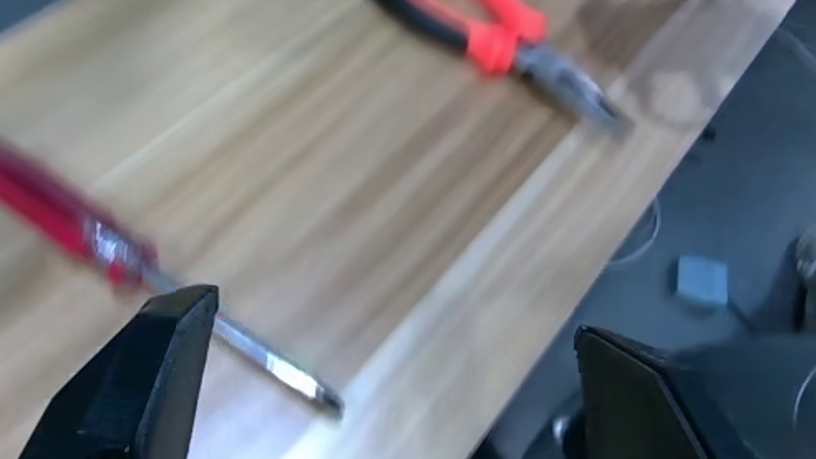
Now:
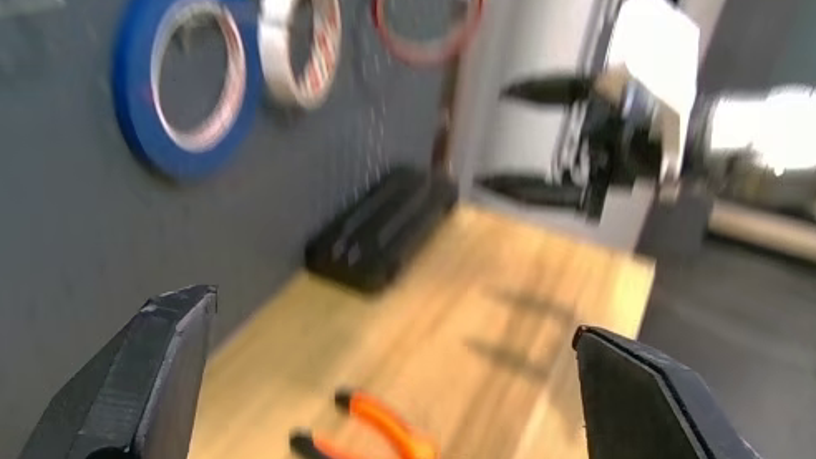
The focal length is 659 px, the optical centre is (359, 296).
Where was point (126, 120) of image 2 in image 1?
out of view
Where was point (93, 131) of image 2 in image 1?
out of view
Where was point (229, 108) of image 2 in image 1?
out of view
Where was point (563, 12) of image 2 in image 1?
out of view
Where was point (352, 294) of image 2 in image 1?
out of view
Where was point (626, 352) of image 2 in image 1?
on the gripper
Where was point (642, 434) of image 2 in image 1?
on the gripper
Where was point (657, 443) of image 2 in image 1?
on the gripper
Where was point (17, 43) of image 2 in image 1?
out of view
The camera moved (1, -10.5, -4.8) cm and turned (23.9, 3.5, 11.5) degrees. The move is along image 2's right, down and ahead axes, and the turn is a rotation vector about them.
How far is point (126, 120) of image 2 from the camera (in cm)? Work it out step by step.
In image 1: out of view, so can't triangulate
Depth by eye ≈ 32.8 cm
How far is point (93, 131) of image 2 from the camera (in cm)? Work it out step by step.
In image 1: out of view, so can't triangulate
Depth by eye ≈ 31.8 cm
